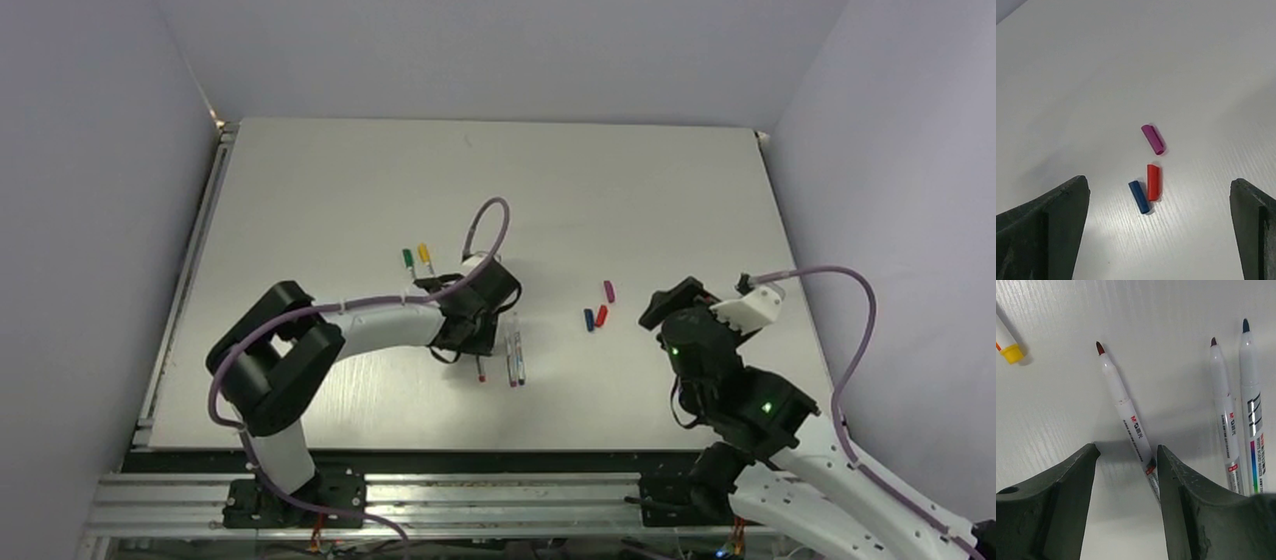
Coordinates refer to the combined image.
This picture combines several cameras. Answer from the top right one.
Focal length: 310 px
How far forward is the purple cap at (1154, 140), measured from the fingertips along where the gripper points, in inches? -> 6.1 in
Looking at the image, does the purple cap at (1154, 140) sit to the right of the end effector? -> No
